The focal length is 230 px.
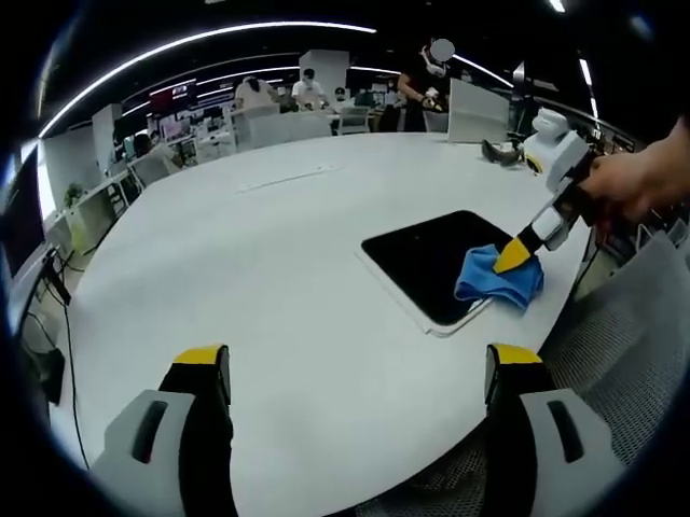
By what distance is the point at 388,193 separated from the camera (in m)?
0.462

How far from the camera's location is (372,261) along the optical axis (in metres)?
0.280

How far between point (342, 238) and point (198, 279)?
0.218m

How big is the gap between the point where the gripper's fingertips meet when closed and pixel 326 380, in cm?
7.0

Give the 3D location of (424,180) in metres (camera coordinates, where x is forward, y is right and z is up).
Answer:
(0.535, 0.178, 0.203)

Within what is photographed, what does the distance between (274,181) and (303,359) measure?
1.641 ft

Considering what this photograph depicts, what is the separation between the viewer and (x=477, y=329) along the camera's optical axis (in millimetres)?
201

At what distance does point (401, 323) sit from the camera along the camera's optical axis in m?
0.214

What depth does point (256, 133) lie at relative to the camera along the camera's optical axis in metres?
0.967

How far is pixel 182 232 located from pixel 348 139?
0.898m

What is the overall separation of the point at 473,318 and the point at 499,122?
173.9 centimetres

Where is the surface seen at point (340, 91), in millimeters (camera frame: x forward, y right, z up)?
(3569, -271, 3323)

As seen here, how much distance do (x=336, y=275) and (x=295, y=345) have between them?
10.2 centimetres

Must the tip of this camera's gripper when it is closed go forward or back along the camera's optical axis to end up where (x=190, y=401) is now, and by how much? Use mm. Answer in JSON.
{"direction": "back", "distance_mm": 70}

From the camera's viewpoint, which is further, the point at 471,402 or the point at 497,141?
the point at 497,141

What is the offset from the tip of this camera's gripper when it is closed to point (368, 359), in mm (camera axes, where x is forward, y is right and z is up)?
(61, 15, -35)

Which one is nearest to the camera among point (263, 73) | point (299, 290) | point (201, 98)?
point (299, 290)

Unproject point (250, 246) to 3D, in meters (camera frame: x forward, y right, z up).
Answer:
(0.325, -0.158, 0.022)

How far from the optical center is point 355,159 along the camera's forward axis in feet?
2.245

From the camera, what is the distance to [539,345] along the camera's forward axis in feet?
0.564

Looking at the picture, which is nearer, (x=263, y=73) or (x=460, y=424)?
(x=460, y=424)

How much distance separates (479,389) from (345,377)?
11.7cm

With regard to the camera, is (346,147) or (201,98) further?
(201,98)

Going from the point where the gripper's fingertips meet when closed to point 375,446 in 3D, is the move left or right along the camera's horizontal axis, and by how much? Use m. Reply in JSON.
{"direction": "right", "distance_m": 0.018}

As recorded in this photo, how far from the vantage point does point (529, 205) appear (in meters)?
0.451

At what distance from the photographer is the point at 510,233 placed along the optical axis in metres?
0.339

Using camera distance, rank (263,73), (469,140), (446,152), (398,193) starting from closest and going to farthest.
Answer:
1. (398,193)
2. (446,152)
3. (469,140)
4. (263,73)
